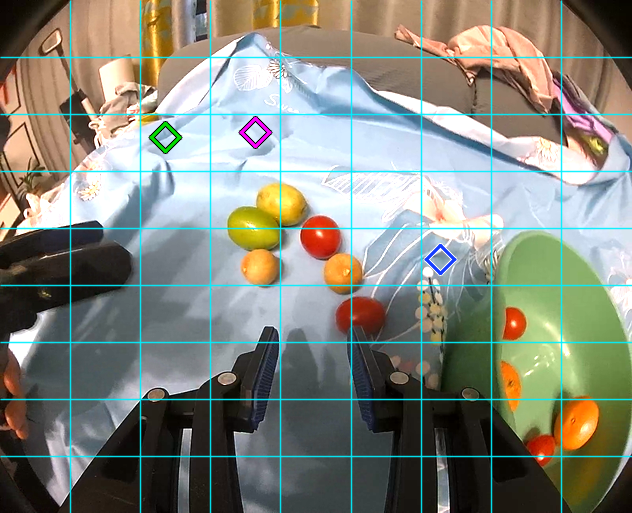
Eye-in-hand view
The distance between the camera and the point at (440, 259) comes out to 15.2 centimeters.
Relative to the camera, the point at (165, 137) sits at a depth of 32.2 centimeters.
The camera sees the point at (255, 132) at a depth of 27.3 centimeters.
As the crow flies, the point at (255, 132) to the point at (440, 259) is 26.6 centimeters.
